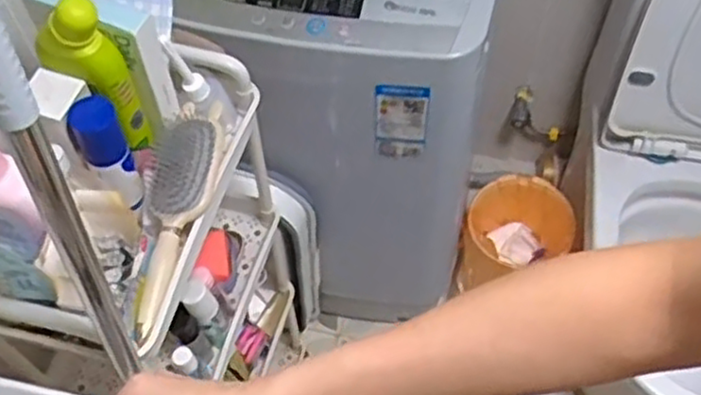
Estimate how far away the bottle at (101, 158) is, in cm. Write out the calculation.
Edges: (87, 96), (132, 211)
Physical size across the view ≈ 11.3 cm
Size in the image = √((132 − 87)² + (211 − 96)²) = 123 px
Focal length ≈ 730 px
Distance from the camera = focal length × physical size ÷ size in the image = 730 × 11.3 ÷ 123 = 67.1 cm
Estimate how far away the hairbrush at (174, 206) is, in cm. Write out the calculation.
Edges: (195, 109), (138, 338)
Physical size across the view ≈ 22.7 cm
Size in the image = √((195 − 138)² + (338 − 109)²) = 236 px
Distance from the camera = focal length × physical size ÷ size in the image = 730 × 22.7 ÷ 236 = 70.2 cm
